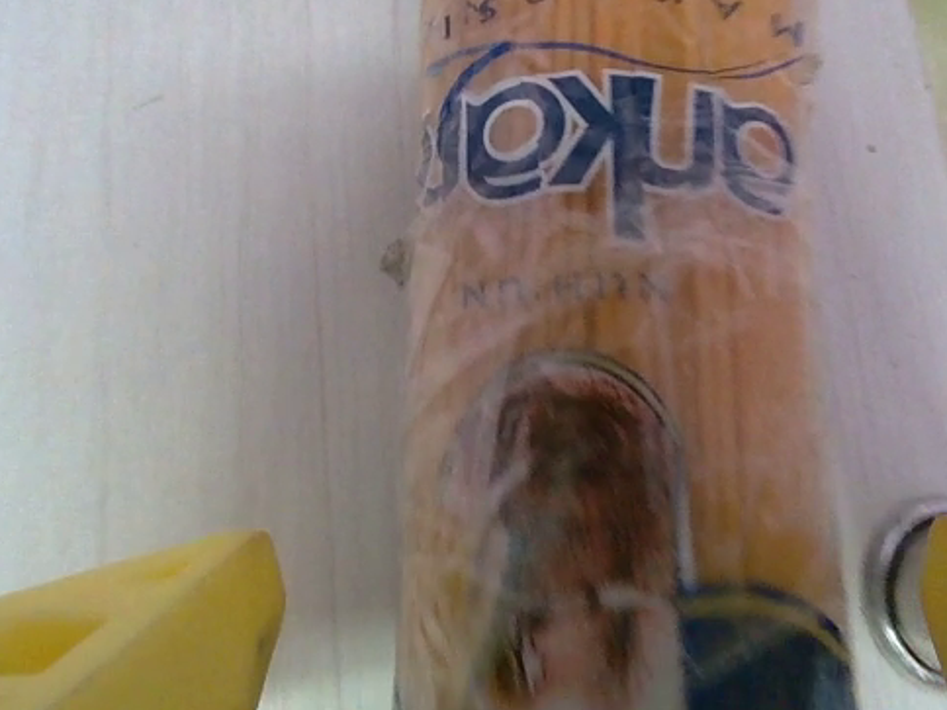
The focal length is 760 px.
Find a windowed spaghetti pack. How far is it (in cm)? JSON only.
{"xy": [619, 550], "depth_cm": 8.7}
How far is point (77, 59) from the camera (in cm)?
12.5
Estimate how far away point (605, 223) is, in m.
0.097
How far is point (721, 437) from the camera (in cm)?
9.5
